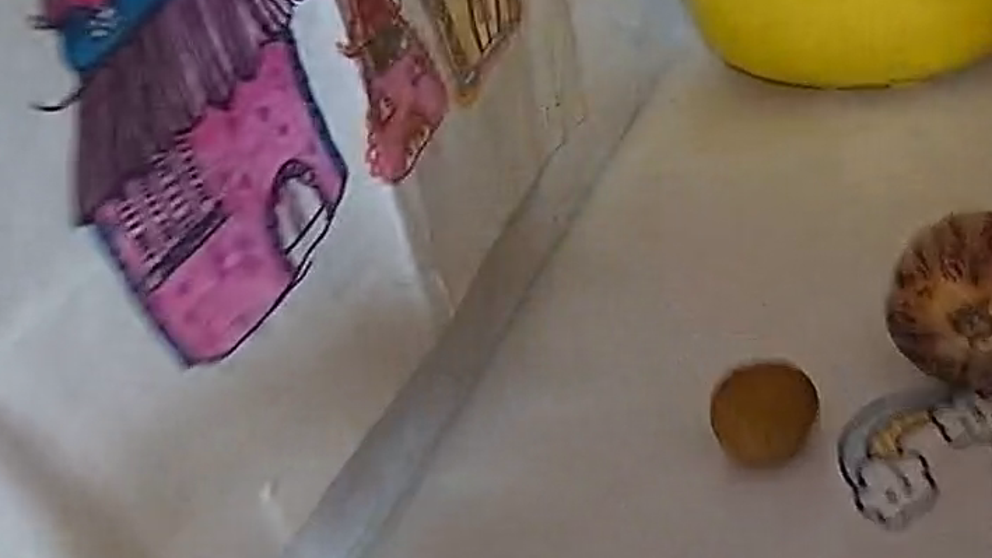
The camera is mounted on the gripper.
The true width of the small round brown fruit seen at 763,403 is 28 mm.
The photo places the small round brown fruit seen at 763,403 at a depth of 256 mm.
